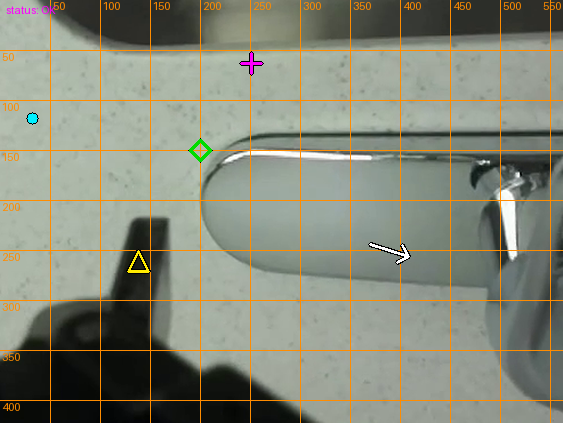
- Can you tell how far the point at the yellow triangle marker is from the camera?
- 137 millimeters
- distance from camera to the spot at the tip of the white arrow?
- 324 millimeters
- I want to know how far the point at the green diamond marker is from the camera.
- 326 millimeters
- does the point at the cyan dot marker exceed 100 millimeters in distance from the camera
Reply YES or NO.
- YES
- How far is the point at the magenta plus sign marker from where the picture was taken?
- 305 millimeters
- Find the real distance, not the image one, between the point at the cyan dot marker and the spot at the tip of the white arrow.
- 157 millimeters
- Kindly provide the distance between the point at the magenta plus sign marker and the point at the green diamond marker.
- 43 millimeters
